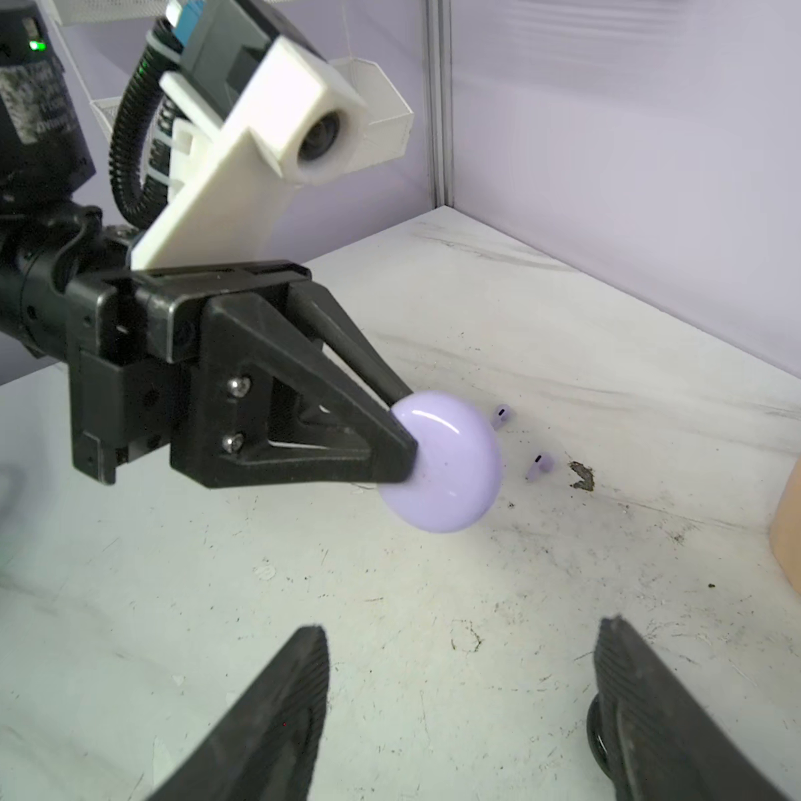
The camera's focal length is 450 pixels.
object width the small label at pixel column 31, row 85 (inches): 0.8
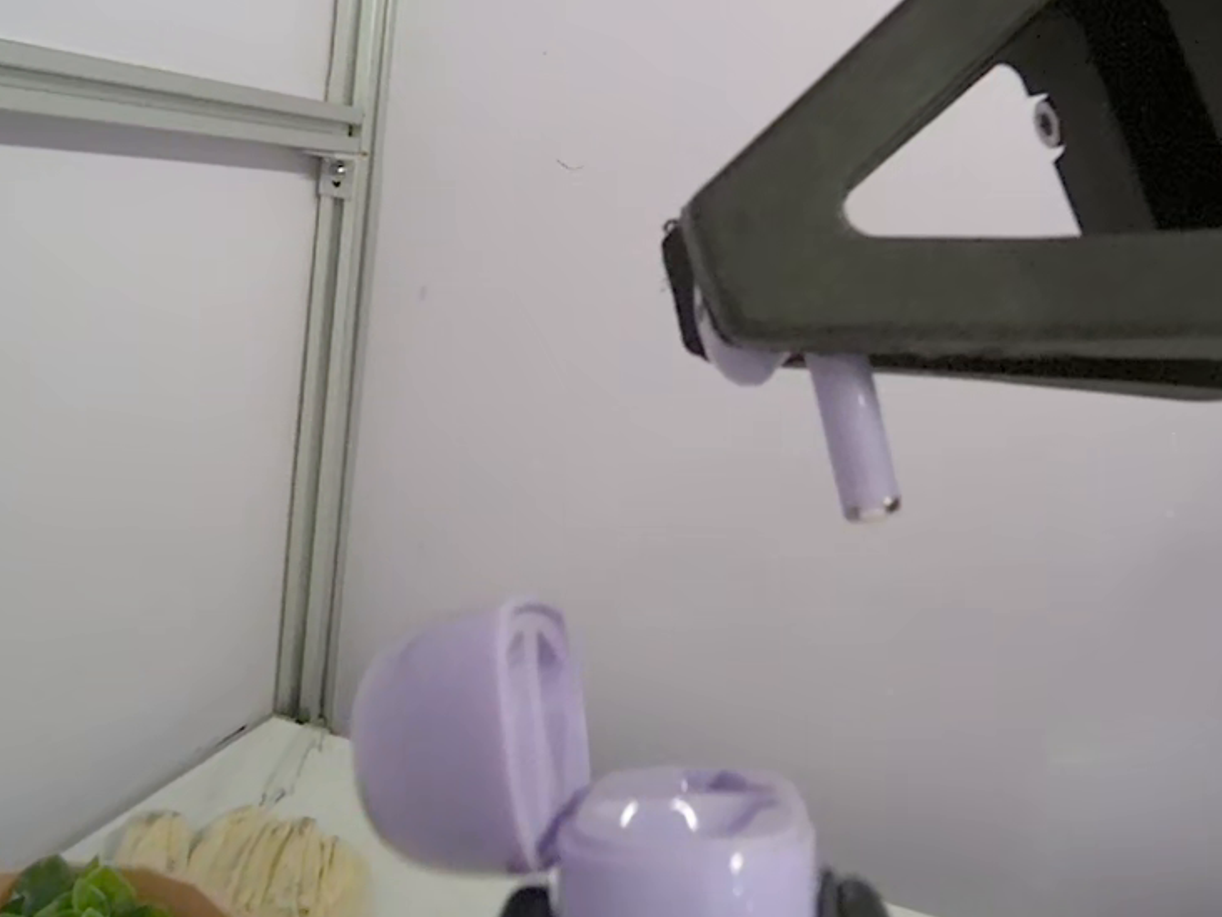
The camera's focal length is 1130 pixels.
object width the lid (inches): 0.7
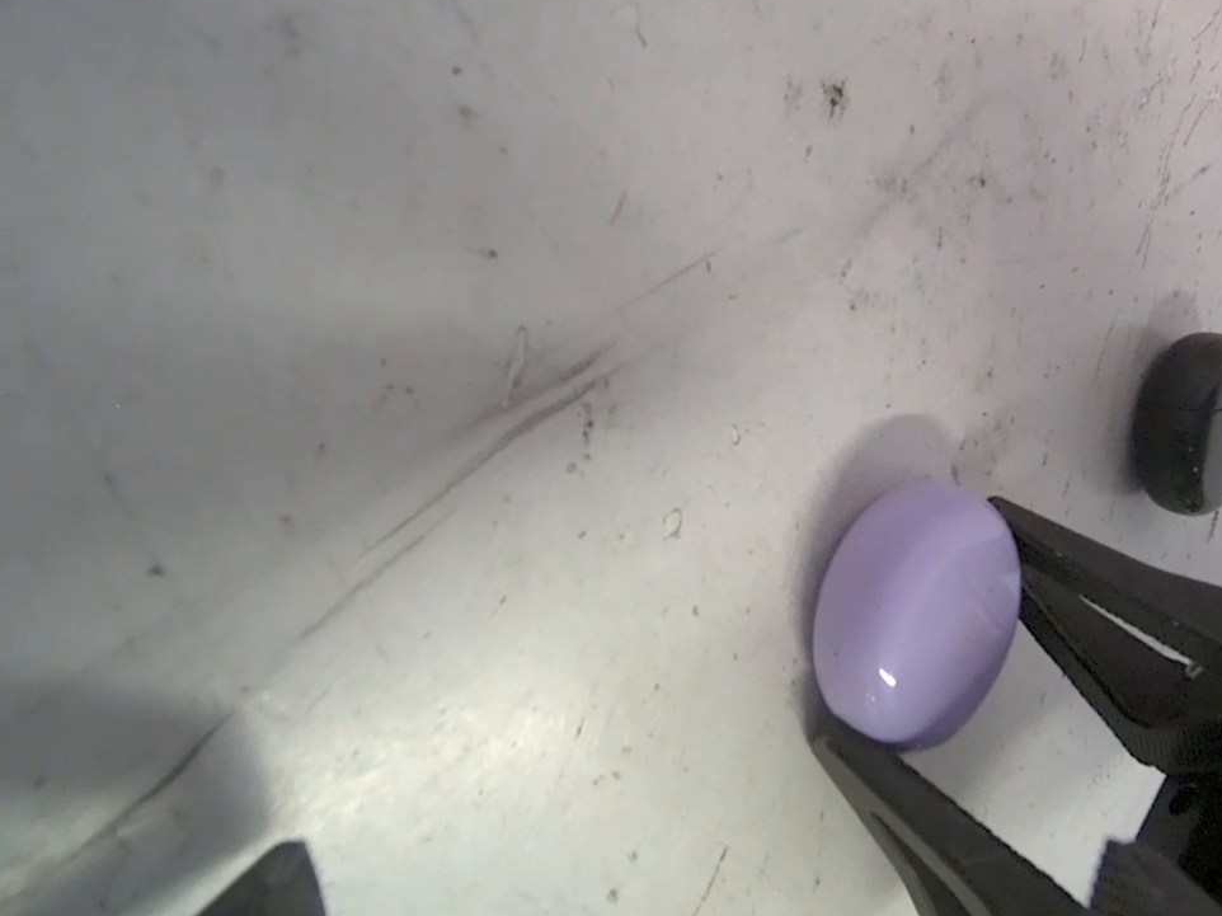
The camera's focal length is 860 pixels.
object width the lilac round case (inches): 1.5
